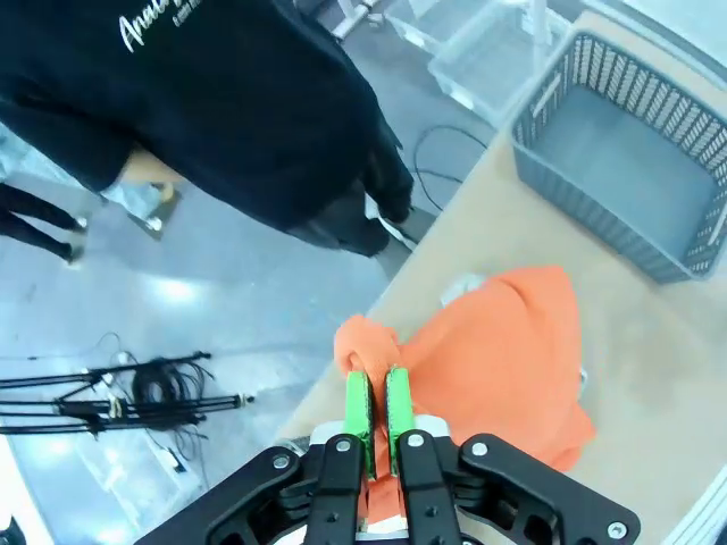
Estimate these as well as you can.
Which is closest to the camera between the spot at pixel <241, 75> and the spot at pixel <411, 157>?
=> The spot at pixel <241, 75>.
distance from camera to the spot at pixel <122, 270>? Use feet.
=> 6.8 feet.
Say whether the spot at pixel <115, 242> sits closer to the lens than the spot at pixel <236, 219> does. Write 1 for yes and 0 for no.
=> 0
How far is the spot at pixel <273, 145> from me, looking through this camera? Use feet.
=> 1.9 feet.
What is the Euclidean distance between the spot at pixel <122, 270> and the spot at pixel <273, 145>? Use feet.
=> 6.4 feet.
